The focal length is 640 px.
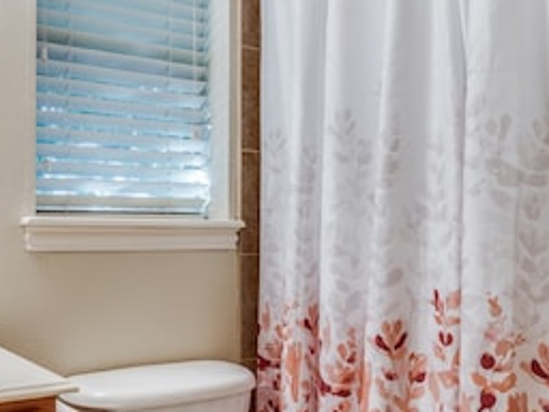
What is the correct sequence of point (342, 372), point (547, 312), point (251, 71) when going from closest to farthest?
point (547, 312), point (342, 372), point (251, 71)

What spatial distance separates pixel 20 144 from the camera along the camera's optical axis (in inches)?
56.3

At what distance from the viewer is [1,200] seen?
4.58 ft

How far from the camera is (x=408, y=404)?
147cm

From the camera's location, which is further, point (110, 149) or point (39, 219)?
point (110, 149)

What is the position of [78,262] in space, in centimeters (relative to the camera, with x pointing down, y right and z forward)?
(14, -49, 152)

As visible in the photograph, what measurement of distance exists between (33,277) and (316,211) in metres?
0.75

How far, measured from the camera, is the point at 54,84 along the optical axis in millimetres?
1612

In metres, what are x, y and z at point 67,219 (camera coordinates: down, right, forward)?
(0.03, -0.50, 1.46)

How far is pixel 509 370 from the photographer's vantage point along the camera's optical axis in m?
1.28

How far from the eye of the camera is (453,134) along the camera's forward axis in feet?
4.55

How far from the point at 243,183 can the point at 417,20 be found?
0.63m

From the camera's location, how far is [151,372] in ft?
4.98

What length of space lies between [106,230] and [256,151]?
0.54m

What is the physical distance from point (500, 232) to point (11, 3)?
1159 mm

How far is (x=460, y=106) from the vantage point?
1.39 m

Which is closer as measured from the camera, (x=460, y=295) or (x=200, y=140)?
(x=460, y=295)

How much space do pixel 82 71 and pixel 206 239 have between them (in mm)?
568

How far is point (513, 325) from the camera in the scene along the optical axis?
1.29m

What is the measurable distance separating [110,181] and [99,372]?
0.52 meters

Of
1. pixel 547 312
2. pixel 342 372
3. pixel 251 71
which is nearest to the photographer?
pixel 547 312

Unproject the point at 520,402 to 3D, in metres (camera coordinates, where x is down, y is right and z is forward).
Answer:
(0.37, 0.44, 1.29)

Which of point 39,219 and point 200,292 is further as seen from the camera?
point 200,292
